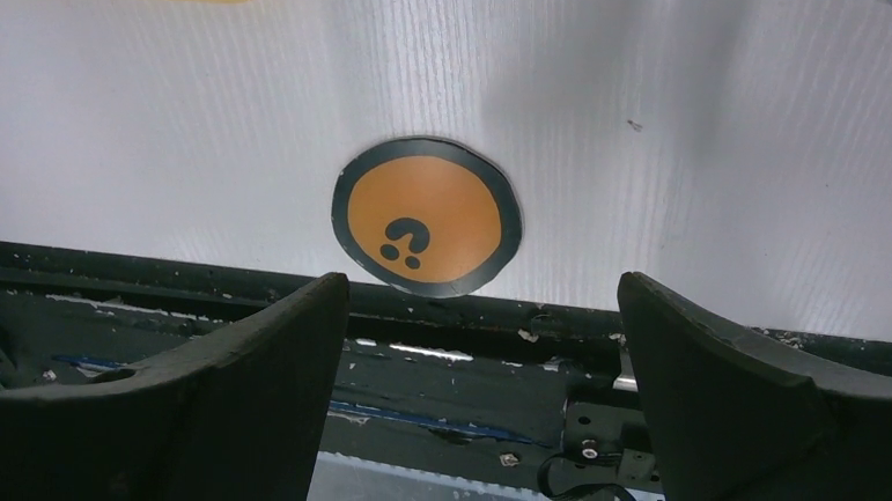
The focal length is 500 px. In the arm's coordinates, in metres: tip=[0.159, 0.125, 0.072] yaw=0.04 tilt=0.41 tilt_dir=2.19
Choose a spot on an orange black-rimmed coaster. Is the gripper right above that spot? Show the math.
Orange black-rimmed coaster: pixel (427, 212)
Spot straight below the gripper: (522, 181)
Error right in the picture ≈ -0.042 m
Error up in the picture ≈ -0.019 m
Picture right, in the arm's axes = (cos(yaw), sin(yaw)) = (cos(0.04), sin(0.04)) = (0.999, 0.040)
Picture up, in the arm's axes = (-sin(yaw), cos(yaw)) = (-0.040, 0.999)
Move = error right × picture right + error up × picture up = -0.042 × (0.999, 0.040) + (-0.019) × (-0.040, 0.999) = (-0.041, -0.021) m
New position = tip + move = (0.159, 0.125) + (-0.041, -0.021) = (0.118, 0.104) m
Distance to move = √((-0.041)² + (-0.021)²) = 0.046 m
Lined up (within 0.02 m)? 0.046 ≥ 0.02, so no
